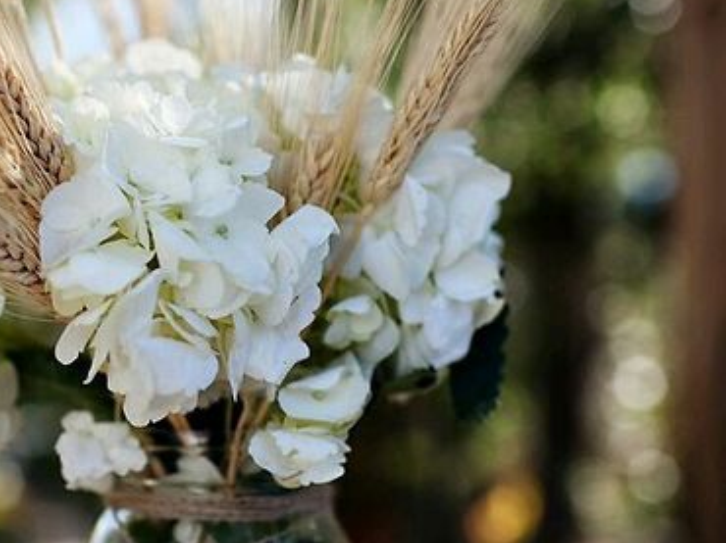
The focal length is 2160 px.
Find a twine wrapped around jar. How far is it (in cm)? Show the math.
Pixel: (216, 502)
Opposite edges: (106, 498), (330, 504)
Span in the image = sqrt((330 - 106)**2 + (504 - 498)**2) = 224 px
Real span ~ 7.5 cm
Depth = focal length * real span / span in the image = 2160 * 7.5 / 224 = 72.3 cm
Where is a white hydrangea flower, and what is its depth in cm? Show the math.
Pixel: (179, 242)
Opposite edges: (152, 42), (195, 402)
Span in the image = sqrt((195 - 152)**2 + (402 - 42)**2) = 363 px
Real span ~ 11.0 cm
Depth = focal length * real span / span in the image = 2160 * 11.0 / 363 = 65.5 cm
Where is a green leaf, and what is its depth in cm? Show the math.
Pixel: (481, 371)
Opposite edges: (464, 420), (505, 306)
Span in the image = sqrt((505 - 464)**2 + (420 - 306)**2) = 121 px
Real span ~ 4.2 cm
Depth = focal length * real span / span in the image = 2160 * 4.2 / 121 = 75.0 cm
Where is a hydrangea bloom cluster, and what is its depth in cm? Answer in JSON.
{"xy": [197, 277], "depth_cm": 65.2}
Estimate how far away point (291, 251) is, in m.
0.656
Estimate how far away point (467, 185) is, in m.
0.720
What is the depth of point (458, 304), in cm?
70.7
